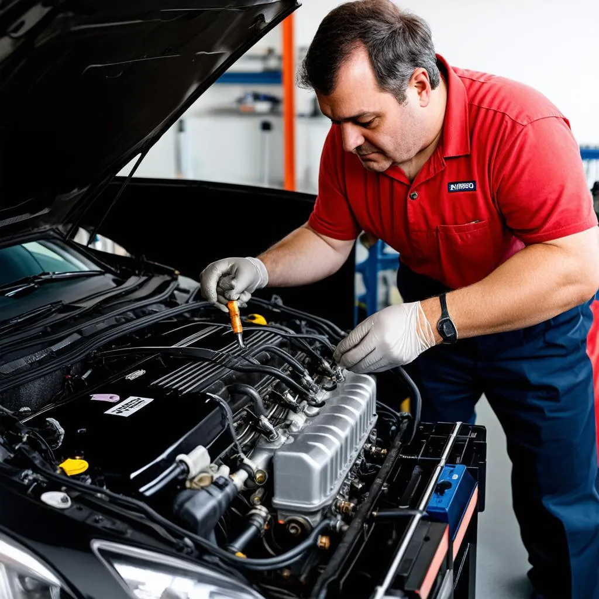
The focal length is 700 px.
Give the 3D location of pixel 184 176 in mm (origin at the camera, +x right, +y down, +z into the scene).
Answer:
(-1027, -1100, 6246)

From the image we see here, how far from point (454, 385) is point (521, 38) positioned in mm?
3852

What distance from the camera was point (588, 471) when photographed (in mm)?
1891

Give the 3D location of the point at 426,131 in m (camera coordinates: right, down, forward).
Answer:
(0.30, -0.40, 1.68)

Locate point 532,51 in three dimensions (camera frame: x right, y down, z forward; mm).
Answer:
(1681, -1786, 5039)

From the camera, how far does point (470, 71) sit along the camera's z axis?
1866mm

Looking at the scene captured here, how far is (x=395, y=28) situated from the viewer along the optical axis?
156 centimetres

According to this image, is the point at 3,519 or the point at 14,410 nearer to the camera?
the point at 3,519

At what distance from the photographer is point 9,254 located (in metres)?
1.95

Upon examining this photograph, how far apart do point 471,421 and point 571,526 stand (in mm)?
438

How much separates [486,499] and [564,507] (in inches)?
30.8

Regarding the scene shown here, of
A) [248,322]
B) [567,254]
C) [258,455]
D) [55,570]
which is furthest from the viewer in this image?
[248,322]

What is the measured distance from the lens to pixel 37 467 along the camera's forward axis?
1.16m

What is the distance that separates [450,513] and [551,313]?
1.90ft

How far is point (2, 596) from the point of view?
3.67ft

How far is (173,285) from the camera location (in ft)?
6.89

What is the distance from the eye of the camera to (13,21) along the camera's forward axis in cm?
113

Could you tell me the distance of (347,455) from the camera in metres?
1.43

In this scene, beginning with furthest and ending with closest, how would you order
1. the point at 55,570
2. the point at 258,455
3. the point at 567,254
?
the point at 567,254
the point at 258,455
the point at 55,570

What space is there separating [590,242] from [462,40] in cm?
398

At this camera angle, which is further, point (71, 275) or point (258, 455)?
point (71, 275)

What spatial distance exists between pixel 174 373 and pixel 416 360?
2.79 ft
